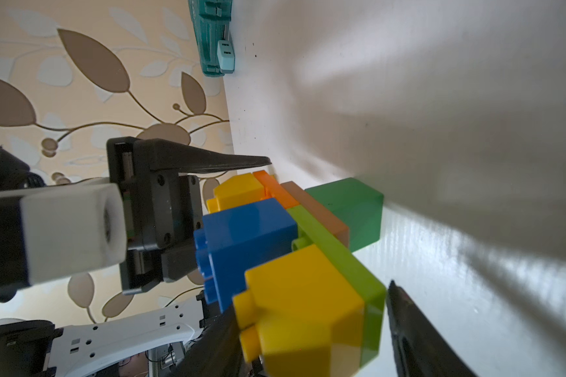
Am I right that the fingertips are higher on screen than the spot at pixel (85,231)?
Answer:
no
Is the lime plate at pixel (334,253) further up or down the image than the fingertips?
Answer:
up
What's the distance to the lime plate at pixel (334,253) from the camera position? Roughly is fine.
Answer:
around 9cm
